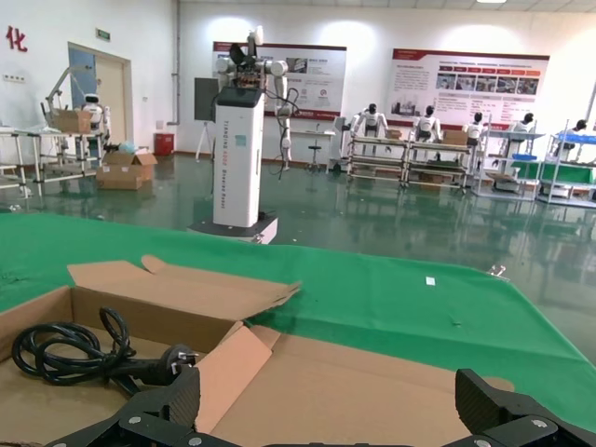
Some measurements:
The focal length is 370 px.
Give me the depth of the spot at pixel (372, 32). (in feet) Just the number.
20
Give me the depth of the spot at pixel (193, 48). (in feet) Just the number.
22
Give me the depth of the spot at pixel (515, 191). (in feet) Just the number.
19
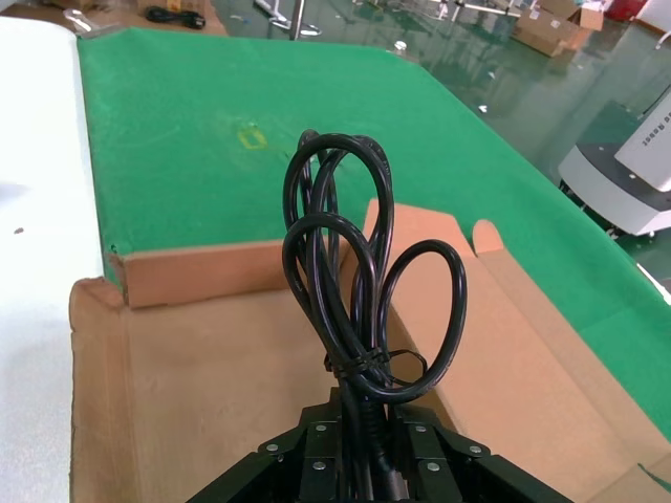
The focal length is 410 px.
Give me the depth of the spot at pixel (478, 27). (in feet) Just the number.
14
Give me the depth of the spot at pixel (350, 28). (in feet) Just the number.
11
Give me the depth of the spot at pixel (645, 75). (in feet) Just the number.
14
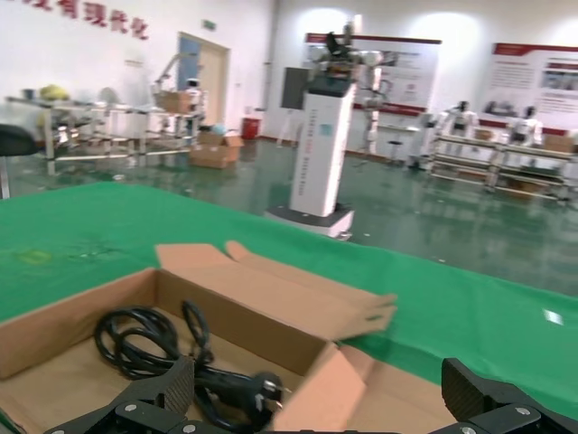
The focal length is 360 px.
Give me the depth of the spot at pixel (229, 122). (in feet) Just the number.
22
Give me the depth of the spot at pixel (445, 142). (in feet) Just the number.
19
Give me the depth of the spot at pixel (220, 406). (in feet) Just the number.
1
